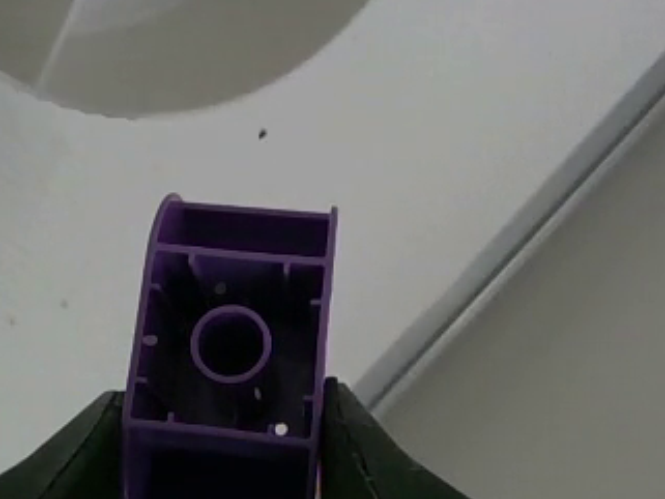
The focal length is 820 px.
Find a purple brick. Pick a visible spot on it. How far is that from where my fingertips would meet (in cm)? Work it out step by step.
Where the fingertips would meet: at (226, 404), depth: about 14.9 cm
Purple brick: at (224, 386), depth: about 13.3 cm
Forward = object depth - fingertip depth = 13.3 - 14.9 = -1.6 cm
Right of the fingertips: about 0.0 cm
Down from the fingertips: about -0.5 cm
Total distance = sqrt(forward^2 + right^2 + down^2) = sqrt((-1.6)^2 + 0.0^2 + (-0.5)^2) = 1.7 cm
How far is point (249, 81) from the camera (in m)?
0.212
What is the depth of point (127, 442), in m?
0.128
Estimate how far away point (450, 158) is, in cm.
39.8
